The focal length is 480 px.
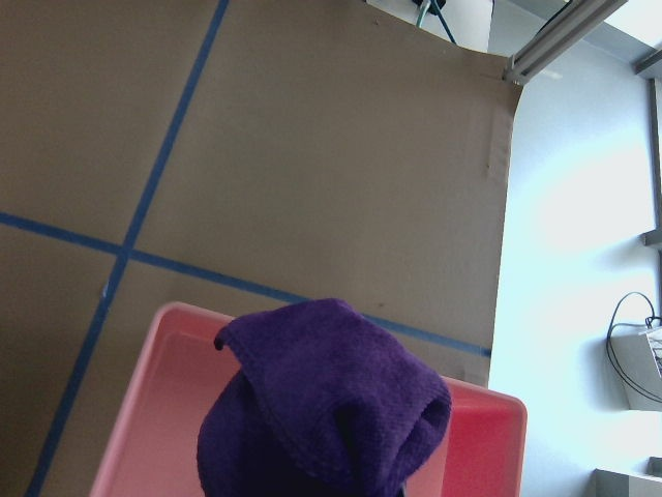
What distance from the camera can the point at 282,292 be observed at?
48.5cm

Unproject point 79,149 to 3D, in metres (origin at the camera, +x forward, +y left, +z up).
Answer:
(0.454, 0.240, 0.092)

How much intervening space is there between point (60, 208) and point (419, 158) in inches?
15.45

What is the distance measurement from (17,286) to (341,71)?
412 millimetres

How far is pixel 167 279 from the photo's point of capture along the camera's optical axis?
1.478 feet

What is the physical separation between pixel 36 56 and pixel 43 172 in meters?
0.12

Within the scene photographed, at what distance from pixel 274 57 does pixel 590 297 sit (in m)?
1.63

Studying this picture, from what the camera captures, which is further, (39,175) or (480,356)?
(480,356)

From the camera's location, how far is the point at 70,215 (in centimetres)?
43.6

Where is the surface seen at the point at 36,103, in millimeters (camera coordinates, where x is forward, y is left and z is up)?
(452, 280, 136)

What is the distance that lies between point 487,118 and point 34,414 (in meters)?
0.60

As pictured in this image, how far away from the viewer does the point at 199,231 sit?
472 millimetres

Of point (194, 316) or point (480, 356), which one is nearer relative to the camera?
point (194, 316)

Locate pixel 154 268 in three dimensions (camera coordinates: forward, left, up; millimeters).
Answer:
(449, 167, -20)

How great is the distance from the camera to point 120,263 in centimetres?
44.0

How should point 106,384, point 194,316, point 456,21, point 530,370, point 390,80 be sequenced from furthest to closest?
point 530,370 → point 456,21 → point 390,80 → point 106,384 → point 194,316

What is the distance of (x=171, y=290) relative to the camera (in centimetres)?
44.9

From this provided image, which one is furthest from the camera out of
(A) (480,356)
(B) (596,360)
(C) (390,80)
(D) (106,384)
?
(B) (596,360)

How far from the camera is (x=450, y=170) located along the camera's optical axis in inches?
23.54

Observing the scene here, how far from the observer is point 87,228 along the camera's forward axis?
1.438ft

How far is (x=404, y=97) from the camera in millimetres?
605

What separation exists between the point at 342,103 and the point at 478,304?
28.7 cm

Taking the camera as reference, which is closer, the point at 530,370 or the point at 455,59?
the point at 455,59
